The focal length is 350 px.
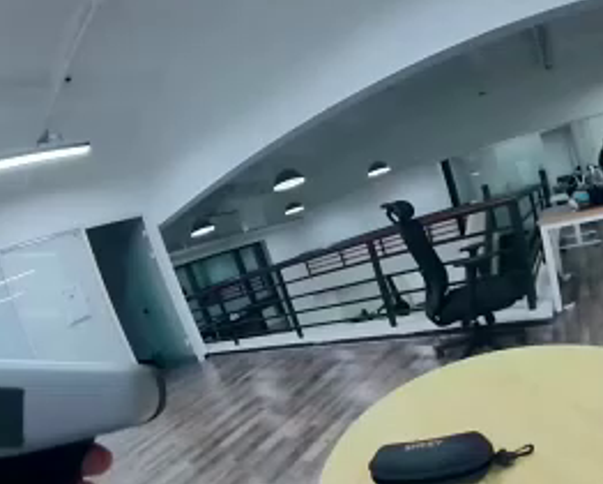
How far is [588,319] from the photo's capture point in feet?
6.180

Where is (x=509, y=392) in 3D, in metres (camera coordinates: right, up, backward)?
(0.347, -0.246, -0.476)

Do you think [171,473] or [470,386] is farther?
[171,473]

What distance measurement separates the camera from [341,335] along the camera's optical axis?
3.438 m

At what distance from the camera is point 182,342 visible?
510.0 cm

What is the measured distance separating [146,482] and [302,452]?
3.831 feet

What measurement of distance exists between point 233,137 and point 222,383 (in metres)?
2.618

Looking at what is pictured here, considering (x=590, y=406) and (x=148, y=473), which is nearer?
(x=590, y=406)

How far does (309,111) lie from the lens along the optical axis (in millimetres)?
3092

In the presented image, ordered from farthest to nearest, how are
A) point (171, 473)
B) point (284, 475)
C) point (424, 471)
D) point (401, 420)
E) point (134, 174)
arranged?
1. point (134, 174)
2. point (171, 473)
3. point (284, 475)
4. point (401, 420)
5. point (424, 471)

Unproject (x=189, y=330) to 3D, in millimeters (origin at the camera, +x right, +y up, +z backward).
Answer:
(-1675, -1256, -5014)

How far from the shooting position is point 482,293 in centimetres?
186.0

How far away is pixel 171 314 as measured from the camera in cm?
512.2

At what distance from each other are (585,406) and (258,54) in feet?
11.880

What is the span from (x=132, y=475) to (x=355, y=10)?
3855 millimetres

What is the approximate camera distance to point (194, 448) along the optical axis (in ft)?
7.269

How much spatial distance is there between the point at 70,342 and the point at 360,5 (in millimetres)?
4642

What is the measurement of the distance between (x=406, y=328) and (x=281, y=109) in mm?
2321

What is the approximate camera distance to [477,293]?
6.057ft

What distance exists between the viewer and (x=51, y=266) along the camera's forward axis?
13.533 ft

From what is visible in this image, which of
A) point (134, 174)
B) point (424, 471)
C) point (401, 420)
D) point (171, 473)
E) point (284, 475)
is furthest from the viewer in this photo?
point (134, 174)

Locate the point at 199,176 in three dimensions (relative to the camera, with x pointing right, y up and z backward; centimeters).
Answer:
(-126.0, 81.8, -437.5)

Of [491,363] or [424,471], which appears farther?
[491,363]
